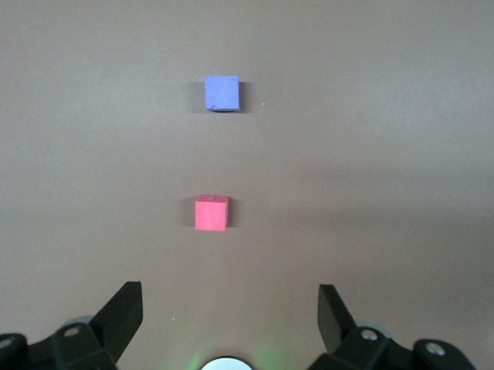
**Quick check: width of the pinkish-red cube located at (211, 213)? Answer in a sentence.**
The width of the pinkish-red cube located at (211, 213) is 67 millimeters.

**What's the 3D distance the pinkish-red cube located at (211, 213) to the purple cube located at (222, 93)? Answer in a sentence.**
Going straight from the pinkish-red cube located at (211, 213) to the purple cube located at (222, 93) covers 230 millimeters.

